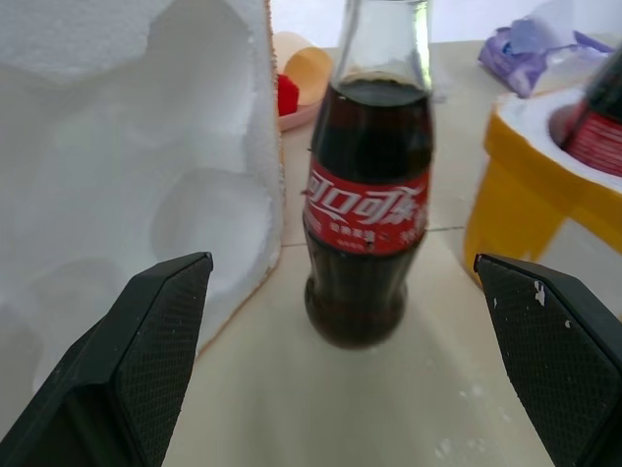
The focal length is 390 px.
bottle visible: yep
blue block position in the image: not found
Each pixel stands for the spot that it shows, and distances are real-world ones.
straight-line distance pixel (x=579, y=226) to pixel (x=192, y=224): 0.18 m
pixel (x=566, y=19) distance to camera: 0.44 m
